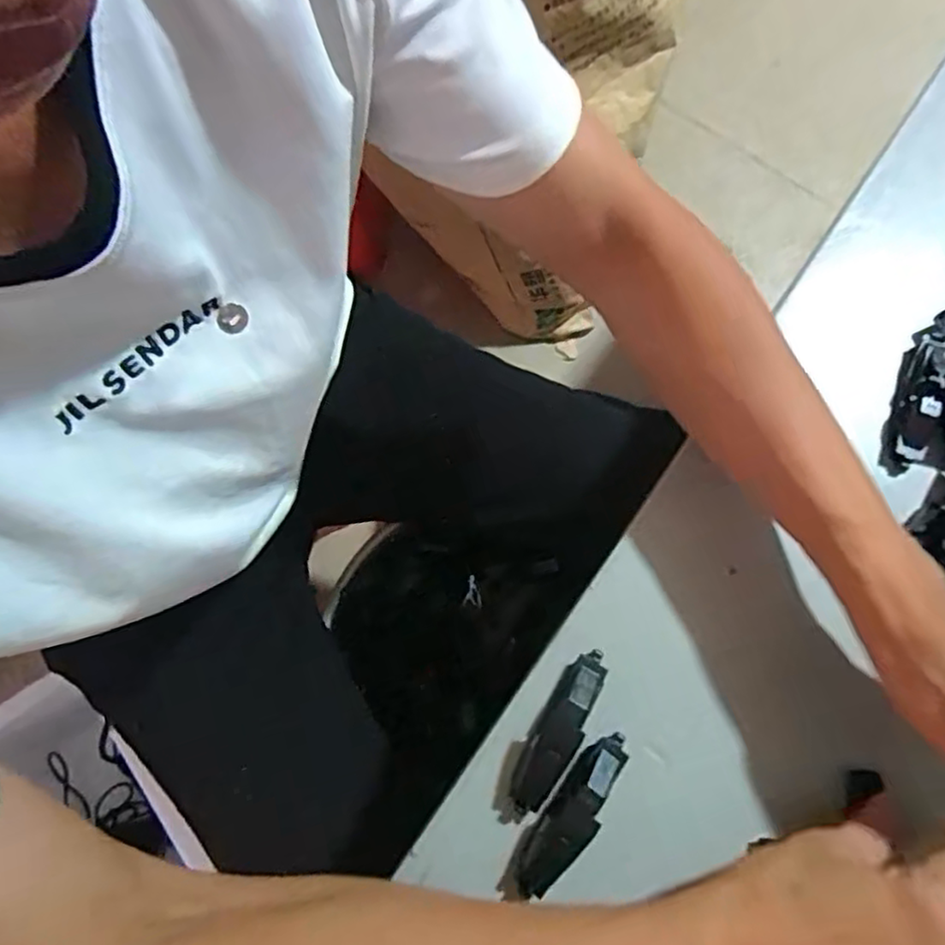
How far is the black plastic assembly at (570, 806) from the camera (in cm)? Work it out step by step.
Edges: (623, 737), (518, 894)
Physical span ≈ 8.8 cm
Span in pixels = √((623 − 518)² + (894 − 737)²) = 189 px
Focal length ≈ 680 px
Distance from the camera = focal length × physical span ÷ span in pixels = 680 × 8.8 ÷ 189 = 31.7 cm
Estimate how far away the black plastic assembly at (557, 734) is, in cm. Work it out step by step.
Edges: (602, 655), (513, 810)
Physical span ≈ 8.6 cm
Span in pixels = √((602 − 513)² + (810 − 655)²) = 179 px
Distance from the camera = focal length × physical span ÷ span in pixels = 680 × 8.6 ÷ 179 = 32.7 cm
